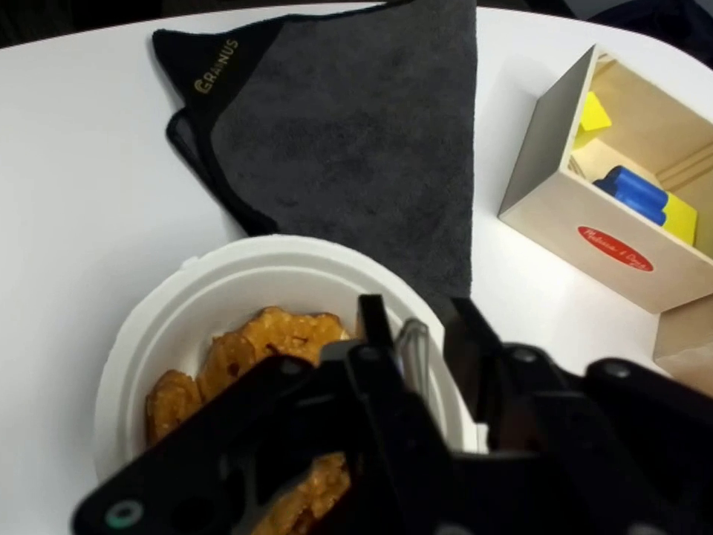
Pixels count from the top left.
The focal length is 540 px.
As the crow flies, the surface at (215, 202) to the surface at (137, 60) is 103 mm.
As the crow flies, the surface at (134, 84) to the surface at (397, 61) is 179 mm.
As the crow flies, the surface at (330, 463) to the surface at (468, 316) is 110 mm.
